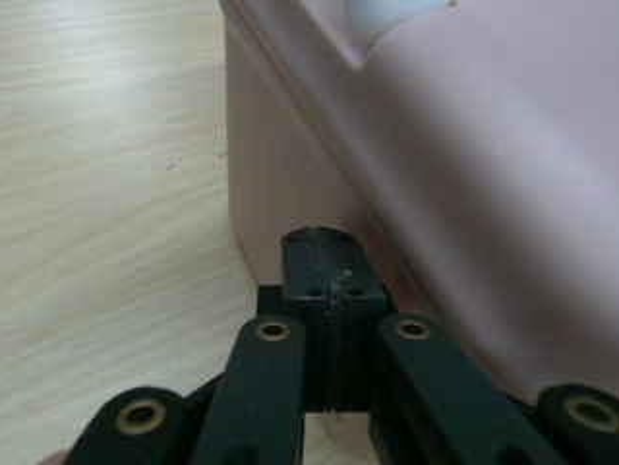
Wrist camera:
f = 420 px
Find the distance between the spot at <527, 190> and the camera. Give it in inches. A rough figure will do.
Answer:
About 3 in.
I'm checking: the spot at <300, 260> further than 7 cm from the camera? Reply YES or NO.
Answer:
YES
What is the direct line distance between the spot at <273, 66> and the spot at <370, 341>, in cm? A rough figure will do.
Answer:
That's roughly 7 cm.
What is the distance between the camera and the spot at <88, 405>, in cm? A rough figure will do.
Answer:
I'd estimate 17 cm.
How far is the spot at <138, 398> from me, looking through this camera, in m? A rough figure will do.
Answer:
It's 0.06 m away.
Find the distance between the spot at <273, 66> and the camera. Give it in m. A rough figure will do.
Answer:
About 0.10 m.
